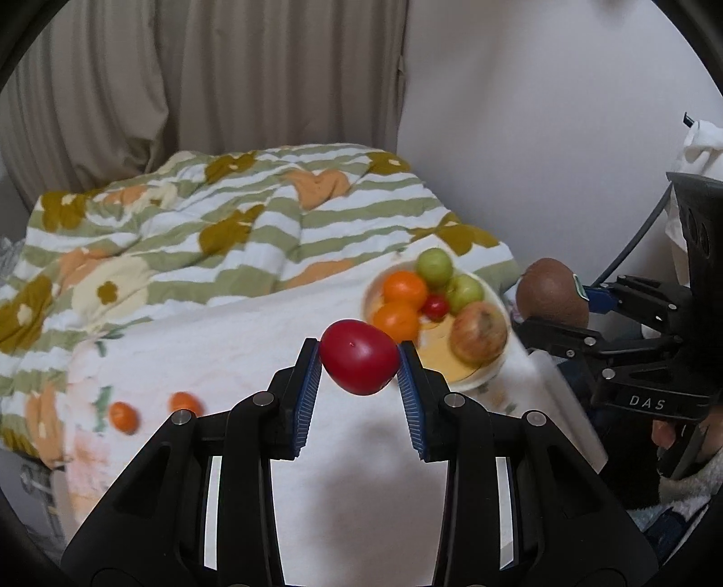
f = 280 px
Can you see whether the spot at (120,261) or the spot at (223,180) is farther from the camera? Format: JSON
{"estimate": "spot at (223,180)"}
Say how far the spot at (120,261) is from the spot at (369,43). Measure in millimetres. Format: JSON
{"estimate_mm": 1360}
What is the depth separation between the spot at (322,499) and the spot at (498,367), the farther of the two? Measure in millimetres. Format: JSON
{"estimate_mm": 79}
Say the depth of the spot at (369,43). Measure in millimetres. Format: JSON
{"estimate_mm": 989}
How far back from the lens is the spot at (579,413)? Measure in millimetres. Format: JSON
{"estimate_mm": 232}
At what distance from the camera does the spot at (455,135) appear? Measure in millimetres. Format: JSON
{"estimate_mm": 949}
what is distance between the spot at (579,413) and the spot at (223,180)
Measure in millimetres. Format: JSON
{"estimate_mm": 1169}
